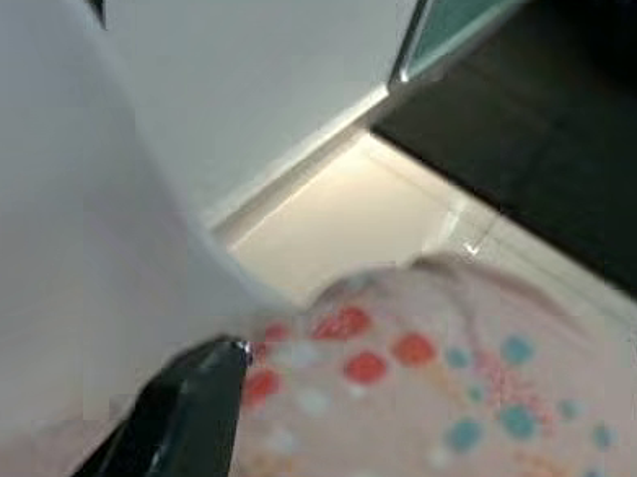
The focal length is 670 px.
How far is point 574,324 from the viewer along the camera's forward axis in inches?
20.93

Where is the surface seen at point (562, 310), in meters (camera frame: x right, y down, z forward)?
(0.209, 0.060, 0.542)

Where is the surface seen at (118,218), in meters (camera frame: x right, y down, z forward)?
(-0.126, -0.012, 0.442)

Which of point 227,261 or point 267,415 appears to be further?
point 227,261

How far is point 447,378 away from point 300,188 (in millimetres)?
830

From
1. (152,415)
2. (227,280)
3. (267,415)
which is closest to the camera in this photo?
(152,415)

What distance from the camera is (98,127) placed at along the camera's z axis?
410mm

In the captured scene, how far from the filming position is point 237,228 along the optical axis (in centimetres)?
110.8

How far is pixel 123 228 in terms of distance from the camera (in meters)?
0.447

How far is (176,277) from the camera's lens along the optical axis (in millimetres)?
488

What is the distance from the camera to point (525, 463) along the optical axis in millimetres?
408

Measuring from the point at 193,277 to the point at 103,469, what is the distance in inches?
16.79

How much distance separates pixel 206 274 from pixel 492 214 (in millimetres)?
933

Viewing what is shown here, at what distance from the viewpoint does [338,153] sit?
1319 millimetres

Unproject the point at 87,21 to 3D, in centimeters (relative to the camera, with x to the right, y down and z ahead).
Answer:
(-12.0, -11.4, 37.3)

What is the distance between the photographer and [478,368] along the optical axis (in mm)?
456

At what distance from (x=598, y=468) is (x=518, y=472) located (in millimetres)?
74

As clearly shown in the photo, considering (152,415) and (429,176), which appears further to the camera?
(429,176)

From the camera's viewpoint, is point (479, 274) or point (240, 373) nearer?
point (240, 373)

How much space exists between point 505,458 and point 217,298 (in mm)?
244

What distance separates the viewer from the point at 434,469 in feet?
1.263

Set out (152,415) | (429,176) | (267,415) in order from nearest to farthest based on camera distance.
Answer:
(152,415) < (267,415) < (429,176)

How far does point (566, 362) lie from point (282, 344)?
0.725ft
